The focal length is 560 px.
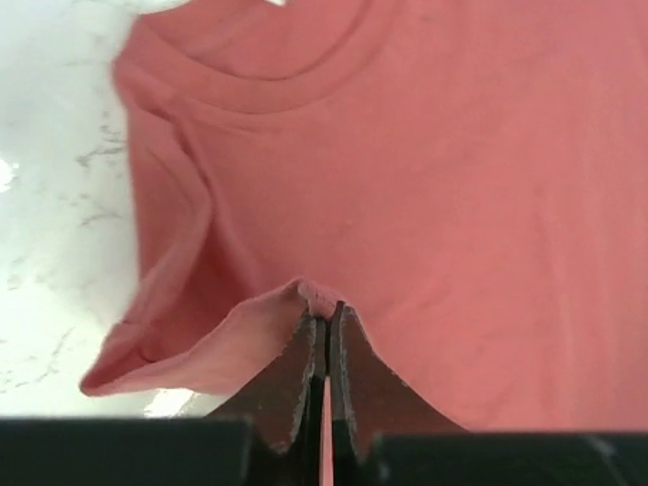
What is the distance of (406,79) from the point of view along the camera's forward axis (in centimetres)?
34.6

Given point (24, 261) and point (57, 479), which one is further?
point (24, 261)

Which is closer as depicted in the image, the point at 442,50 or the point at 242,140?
the point at 242,140

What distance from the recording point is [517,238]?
39.4 centimetres

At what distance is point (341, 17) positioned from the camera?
0.324m

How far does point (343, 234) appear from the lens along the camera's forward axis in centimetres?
33.3

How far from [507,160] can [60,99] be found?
0.280m

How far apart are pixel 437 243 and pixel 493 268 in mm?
52

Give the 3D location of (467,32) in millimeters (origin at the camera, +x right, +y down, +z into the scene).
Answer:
(94, -138, 365)

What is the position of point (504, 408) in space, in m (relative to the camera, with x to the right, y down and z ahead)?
(0.131, 0.120, 0.399)

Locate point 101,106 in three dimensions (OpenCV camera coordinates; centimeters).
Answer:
(-10.7, -6.6, 27.1)

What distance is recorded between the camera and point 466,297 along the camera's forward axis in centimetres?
37.7

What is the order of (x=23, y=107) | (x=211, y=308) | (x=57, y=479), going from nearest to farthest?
(x=57, y=479) < (x=23, y=107) < (x=211, y=308)

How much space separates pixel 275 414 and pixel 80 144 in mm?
228

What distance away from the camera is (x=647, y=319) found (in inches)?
18.35

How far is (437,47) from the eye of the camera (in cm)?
35.5

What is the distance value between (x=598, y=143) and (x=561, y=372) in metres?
0.180

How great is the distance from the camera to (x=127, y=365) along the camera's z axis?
277 millimetres

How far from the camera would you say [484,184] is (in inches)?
14.91

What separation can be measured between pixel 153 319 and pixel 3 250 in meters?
0.075

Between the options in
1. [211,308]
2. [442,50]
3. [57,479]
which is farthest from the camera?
[442,50]

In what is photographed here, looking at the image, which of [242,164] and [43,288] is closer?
[43,288]

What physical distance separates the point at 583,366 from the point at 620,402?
0.061 meters
